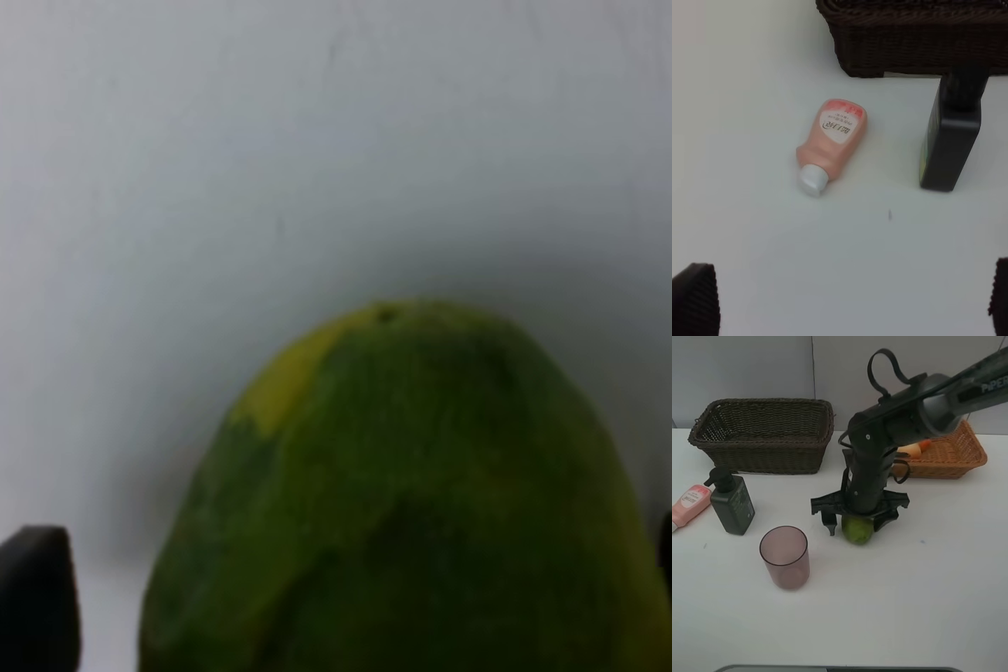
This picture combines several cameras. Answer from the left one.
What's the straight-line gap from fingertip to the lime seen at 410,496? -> 0.041 m
